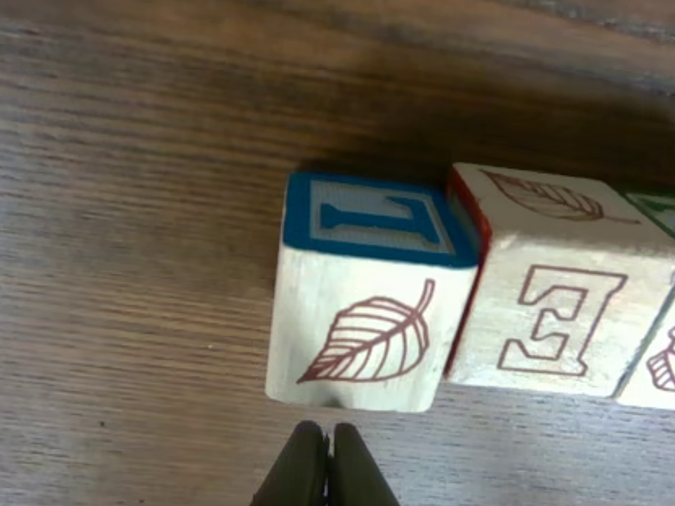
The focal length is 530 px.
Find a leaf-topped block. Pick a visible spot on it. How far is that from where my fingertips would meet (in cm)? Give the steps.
Where the fingertips would meet: pixel (323, 449), depth: about 9.5 cm
Leaf-topped block: pixel (583, 260), depth: about 7.7 cm
Ahead = object depth - fingertip depth = 7.7 - 9.5 = -1.8 cm
Right of the fingertips: about 3.8 cm
Down from the fingertips: about -3.4 cm
Straight-line distance = sqrt(ahead^2 + right^2 + down^2) = sqrt((-1.8)^2 + 3.8^2 + (-3.4)^2) = 5.4 cm
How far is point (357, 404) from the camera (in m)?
0.086
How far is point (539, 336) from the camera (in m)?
0.083
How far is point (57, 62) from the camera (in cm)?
9.1
